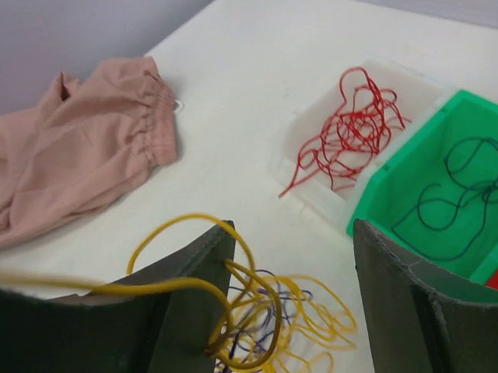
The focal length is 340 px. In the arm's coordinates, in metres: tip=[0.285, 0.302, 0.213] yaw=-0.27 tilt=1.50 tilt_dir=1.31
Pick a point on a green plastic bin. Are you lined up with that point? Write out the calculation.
Green plastic bin: pixel (485, 224)
Where the gripper would land, going straight down: (337, 328)
Error right in the picture ≈ 0.153 m
Error up in the picture ≈ 0.087 m
Picture right, in the arm's axes = (cos(yaw), sin(yaw)) = (cos(-0.27), sin(-0.27)) = (0.964, -0.267)
Picture up, in the arm's axes = (-sin(yaw), cos(yaw)) = (0.267, 0.964)
Move = error right * picture right + error up * picture up = 0.153 * (0.964, -0.267) + 0.087 * (0.267, 0.964) = (0.171, 0.043) m
Goal = tip + move = (0.285, 0.302) + (0.171, 0.043) = (0.456, 0.345) m
Length of the move = sqrt(0.171^2 + 0.043^2) = 0.176 m
Lined up (within 0.02 m)? 0.176 >= 0.02, so no
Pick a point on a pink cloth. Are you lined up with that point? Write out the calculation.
Pink cloth: pixel (67, 153)
Where the gripper would land, going straight down: (337, 328)
Error right in the picture ≈ -0.342 m
Error up in the picture ≈ 0.225 m
Picture right, in the arm's axes = (cos(yaw), sin(yaw)) = (cos(-0.27), sin(-0.27)) = (0.964, -0.267)
Picture up, in the arm's axes = (-sin(yaw), cos(yaw)) = (0.267, 0.964)
Move = error right * picture right + error up * picture up = -0.342 * (0.964, -0.267) + 0.225 * (0.267, 0.964) = (-0.270, 0.308) m
Goal = tip + move = (0.285, 0.302) + (-0.270, 0.308) = (0.015, 0.610) m
Length of the move = sqrt((-0.270)^2 + 0.308^2) = 0.410 m
Lined up (within 0.02 m)? 0.410 >= 0.02, so no
